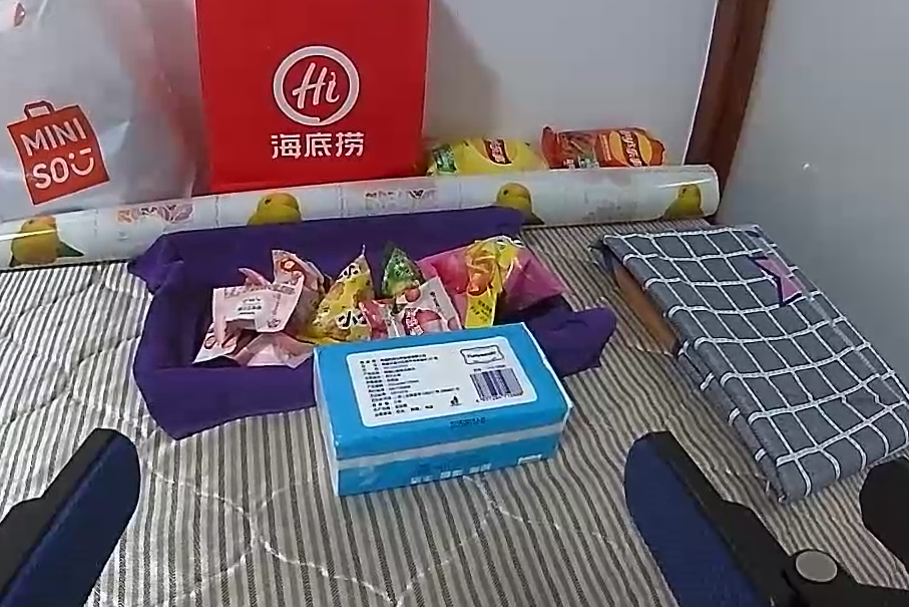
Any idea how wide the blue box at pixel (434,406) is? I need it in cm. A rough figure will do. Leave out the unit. 10
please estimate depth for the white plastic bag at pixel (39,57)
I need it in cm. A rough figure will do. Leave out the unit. 47
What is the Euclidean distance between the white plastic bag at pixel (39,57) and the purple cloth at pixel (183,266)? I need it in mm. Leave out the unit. 238
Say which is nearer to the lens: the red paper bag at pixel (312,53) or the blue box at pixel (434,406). blue box
